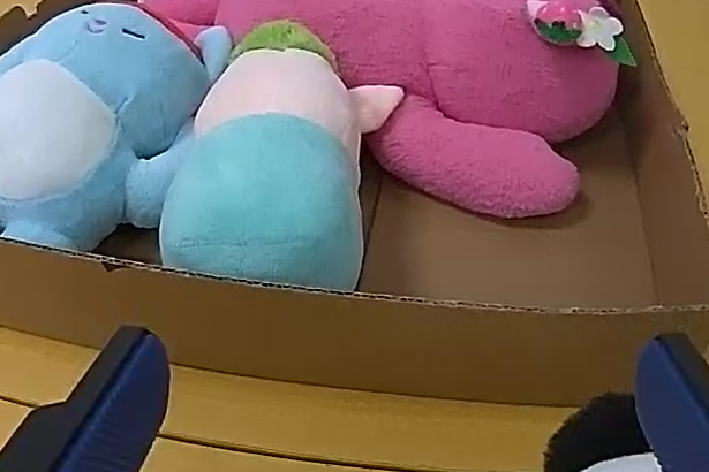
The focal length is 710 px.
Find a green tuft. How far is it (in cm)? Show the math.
Pixel: (285, 37)
Edges: (245, 35), (327, 46)
Apparent span = sqrt((327 - 245)^2 + (46 - 35)^2) = 83 px
True span: about 4.8 cm
Depth = focal length * true span / apparent span = 710 * 4.8 / 83 = 41.1 cm
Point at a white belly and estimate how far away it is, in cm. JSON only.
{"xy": [51, 139], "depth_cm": 34.0}
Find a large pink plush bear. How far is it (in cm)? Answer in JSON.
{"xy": [431, 47], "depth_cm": 43.9}
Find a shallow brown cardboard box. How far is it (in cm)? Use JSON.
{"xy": [212, 324], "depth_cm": 30.4}
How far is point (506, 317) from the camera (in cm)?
27.9
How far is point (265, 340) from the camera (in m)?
0.308
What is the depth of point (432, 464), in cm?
30.1
